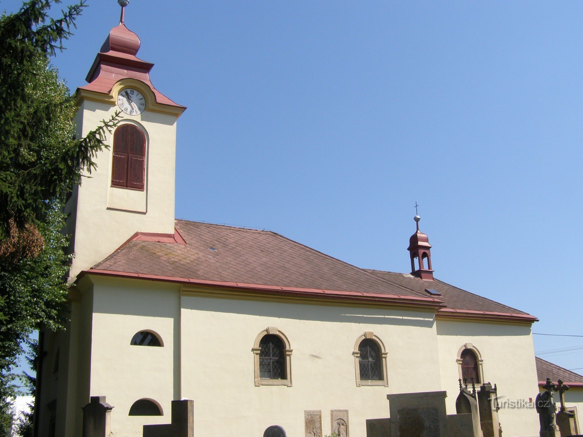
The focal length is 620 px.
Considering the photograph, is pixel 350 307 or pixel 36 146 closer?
pixel 36 146

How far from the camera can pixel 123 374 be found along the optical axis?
15168 millimetres

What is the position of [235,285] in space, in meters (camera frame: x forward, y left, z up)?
(17.03, 1.52, -1.84)

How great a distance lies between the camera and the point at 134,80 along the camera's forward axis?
1977 cm

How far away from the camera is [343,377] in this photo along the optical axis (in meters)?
18.0

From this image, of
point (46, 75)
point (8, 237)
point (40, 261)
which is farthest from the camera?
point (46, 75)

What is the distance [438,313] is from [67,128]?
519 inches

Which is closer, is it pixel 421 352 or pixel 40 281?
pixel 40 281

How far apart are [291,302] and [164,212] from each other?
494cm

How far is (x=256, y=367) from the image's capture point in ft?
54.9

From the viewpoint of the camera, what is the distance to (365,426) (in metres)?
17.8

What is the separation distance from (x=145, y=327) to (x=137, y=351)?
642 millimetres

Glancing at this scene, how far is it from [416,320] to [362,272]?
8.19 ft

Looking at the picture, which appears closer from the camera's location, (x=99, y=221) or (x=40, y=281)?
(x=40, y=281)

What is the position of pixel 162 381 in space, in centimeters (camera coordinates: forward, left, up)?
(1551, 322, -408)

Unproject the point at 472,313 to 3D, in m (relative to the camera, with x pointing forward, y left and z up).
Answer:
(21.81, -6.36, -3.34)

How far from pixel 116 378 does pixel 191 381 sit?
1.87m

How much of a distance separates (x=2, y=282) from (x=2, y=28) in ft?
19.2

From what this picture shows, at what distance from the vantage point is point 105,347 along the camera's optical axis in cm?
1521

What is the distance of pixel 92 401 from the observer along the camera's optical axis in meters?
12.7

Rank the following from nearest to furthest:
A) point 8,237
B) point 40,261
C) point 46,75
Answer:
point 8,237 → point 40,261 → point 46,75

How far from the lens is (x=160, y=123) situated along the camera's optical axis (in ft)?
66.5

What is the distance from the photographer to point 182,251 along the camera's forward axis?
18477mm
